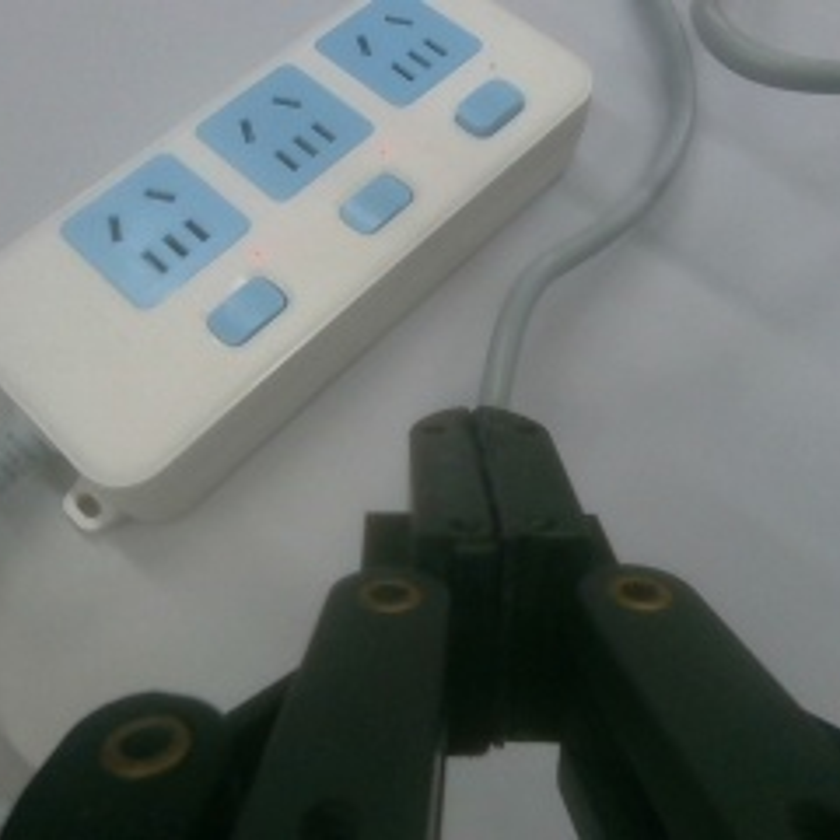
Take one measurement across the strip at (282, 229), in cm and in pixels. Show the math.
Physical size: about 7.4 cm
Edge pixels: (196, 114), (368, 344)
Size in pixels = sqrt((368 - 196)^2 + (344 - 114)^2) = 287 px
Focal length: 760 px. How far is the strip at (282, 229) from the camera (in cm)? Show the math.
Depth = focal length * physical size / size in pixels = 760 * 7.4 / 287 = 19.6 cm
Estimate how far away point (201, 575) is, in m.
0.179
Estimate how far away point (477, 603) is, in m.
0.082
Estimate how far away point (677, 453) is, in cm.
19.4
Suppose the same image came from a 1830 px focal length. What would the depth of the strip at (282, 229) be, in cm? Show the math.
Depth = focal length * physical size / size in pixels = 1830 * 7.4 / 287 = 47.2 cm
